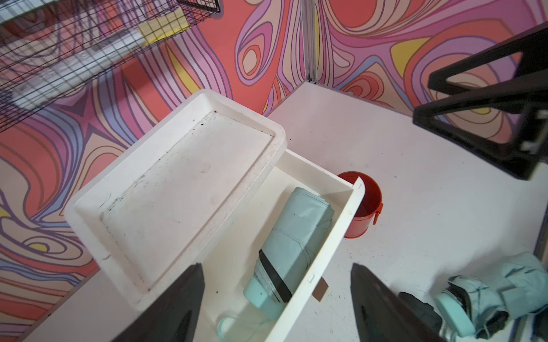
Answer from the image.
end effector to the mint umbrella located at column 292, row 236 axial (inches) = 5.0
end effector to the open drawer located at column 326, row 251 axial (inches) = 3.6
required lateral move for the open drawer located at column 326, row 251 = right
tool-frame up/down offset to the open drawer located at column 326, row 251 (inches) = down: 3.5
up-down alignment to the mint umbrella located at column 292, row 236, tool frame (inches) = down: 4.1
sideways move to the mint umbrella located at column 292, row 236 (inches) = right: 0.9
